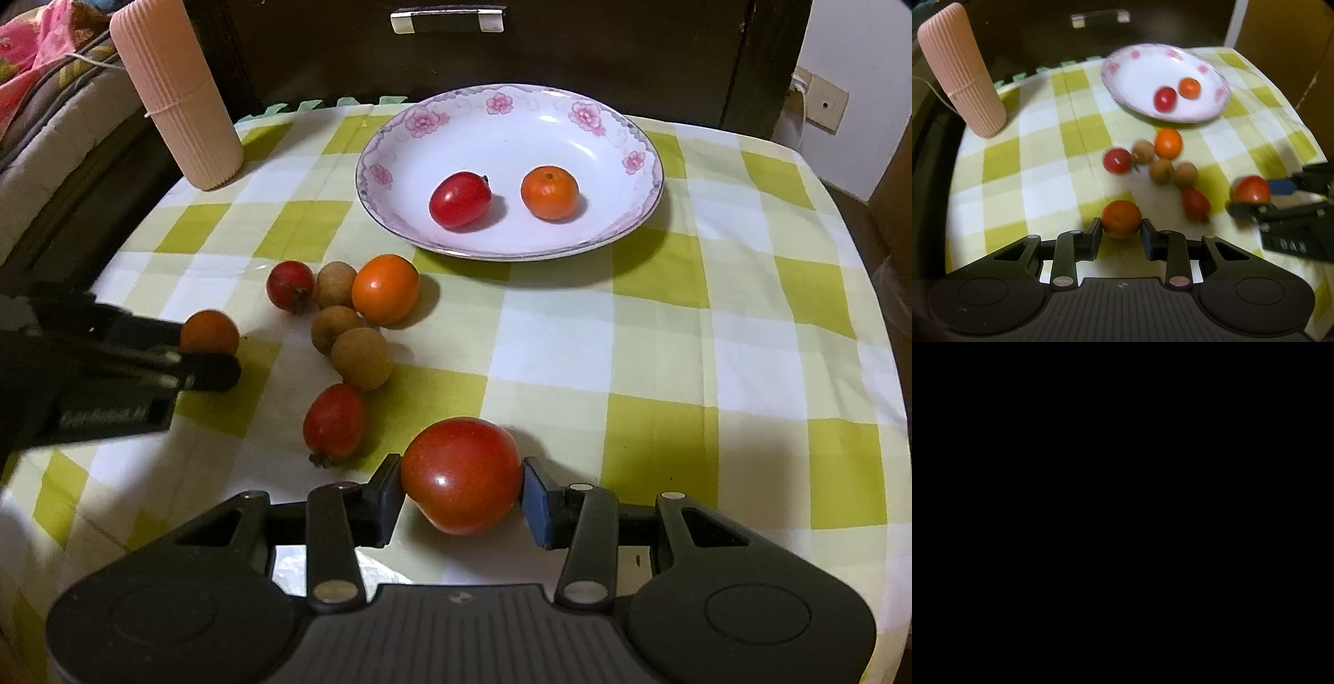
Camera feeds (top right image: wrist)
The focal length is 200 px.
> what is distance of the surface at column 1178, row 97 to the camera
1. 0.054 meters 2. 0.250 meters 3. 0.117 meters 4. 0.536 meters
2.
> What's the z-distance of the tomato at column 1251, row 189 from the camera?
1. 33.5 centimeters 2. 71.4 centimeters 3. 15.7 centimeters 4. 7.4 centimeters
3.
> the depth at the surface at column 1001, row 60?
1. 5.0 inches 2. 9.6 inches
2.
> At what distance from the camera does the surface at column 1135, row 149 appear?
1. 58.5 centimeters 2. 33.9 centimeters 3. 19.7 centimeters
3.
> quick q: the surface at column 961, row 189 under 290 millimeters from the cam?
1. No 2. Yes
2.
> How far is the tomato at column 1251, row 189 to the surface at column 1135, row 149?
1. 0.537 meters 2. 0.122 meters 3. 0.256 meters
2.
